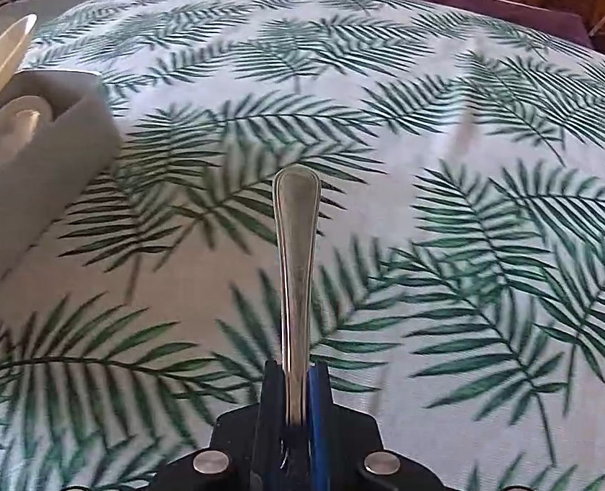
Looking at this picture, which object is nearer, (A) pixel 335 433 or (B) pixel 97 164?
(A) pixel 335 433

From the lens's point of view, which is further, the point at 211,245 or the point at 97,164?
the point at 97,164

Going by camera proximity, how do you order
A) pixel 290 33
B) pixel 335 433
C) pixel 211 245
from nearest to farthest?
1. pixel 335 433
2. pixel 211 245
3. pixel 290 33

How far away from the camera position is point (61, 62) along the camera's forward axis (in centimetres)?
41.4

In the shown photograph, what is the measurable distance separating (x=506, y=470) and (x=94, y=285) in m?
0.206

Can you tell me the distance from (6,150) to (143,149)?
0.355 ft

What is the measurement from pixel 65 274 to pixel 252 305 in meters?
0.105

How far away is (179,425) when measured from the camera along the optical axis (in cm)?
15.9

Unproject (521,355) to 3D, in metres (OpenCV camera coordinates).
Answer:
(0.098, 0.048, 0.176)

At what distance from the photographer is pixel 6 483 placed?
0.135 metres

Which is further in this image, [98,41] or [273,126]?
[98,41]

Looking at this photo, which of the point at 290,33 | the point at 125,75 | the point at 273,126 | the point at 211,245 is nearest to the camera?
the point at 211,245

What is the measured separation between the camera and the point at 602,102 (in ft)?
1.126

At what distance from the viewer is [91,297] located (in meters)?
0.201

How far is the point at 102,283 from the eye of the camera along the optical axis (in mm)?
206

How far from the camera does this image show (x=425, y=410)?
0.531 feet

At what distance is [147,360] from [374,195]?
0.487ft

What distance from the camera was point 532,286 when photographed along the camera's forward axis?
20.1 cm

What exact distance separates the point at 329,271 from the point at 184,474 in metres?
0.146

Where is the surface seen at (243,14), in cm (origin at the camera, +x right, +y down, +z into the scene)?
(-6.7, -27.0, 46.3)

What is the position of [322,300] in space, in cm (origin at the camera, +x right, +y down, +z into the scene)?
(0.9, 2.5, 19.9)

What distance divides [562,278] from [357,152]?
143 mm

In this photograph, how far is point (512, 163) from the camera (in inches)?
10.55
